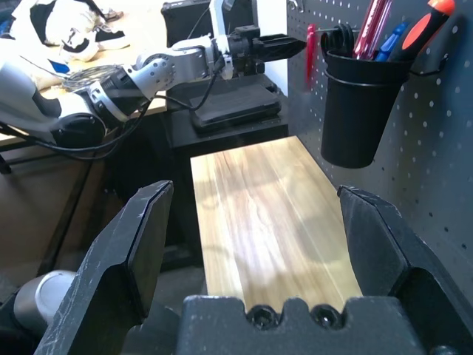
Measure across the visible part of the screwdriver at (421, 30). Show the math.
Real span ≈ 1.9 cm
Edge pixels: (414, 25), (431, 38)
Apparent span = √((431 - 414)² + (38 - 25)²) = 21 px
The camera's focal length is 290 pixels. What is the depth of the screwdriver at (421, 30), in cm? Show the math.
Distance = focal length · real span / apparent span = 290 · 1.9 / 21 = 26.2 cm
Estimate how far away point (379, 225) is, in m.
0.093
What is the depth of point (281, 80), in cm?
119.9
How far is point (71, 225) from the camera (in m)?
1.481
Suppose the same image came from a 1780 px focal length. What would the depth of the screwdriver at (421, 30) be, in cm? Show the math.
Distance = focal length · real span / apparent span = 1780 · 1.9 / 21 = 161.0 cm
